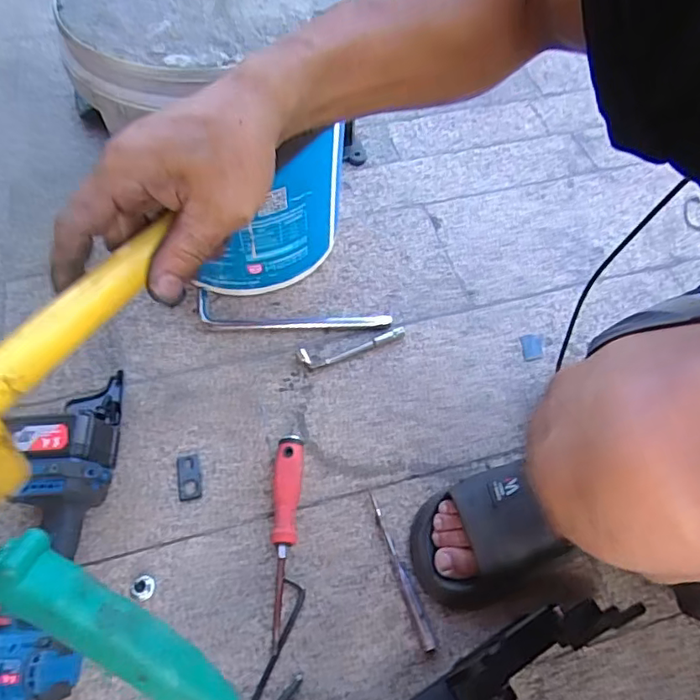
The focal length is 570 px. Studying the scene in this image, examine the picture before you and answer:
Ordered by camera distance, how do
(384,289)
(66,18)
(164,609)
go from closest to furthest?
(66,18), (164,609), (384,289)

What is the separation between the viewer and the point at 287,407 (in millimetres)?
674

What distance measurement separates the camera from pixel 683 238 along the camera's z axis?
0.82 metres

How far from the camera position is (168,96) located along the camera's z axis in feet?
1.62

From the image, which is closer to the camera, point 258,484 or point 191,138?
point 191,138

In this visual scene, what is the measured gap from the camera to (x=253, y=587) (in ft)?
1.87

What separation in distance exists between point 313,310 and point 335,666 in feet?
1.33

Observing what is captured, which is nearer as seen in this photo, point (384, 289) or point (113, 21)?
point (113, 21)

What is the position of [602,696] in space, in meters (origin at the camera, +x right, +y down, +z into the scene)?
(0.232, 0.318, 0.525)

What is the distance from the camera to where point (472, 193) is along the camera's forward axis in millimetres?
864

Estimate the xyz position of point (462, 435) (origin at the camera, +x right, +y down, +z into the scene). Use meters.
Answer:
(0.130, 0.098, 0.658)

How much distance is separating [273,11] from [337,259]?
0.34 meters

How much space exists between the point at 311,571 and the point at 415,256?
43.9 centimetres

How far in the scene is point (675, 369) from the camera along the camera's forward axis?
0.24 metres

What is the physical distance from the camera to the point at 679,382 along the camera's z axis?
0.23 meters

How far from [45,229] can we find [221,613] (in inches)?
22.57

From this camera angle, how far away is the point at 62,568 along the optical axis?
22.0 cm

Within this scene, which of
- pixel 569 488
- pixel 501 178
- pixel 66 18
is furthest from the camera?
pixel 501 178

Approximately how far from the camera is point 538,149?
922 mm

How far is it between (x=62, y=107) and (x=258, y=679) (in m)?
0.87

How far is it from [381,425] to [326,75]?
43.9 cm

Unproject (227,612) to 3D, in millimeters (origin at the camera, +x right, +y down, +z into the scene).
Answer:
(-120, 256, 558)
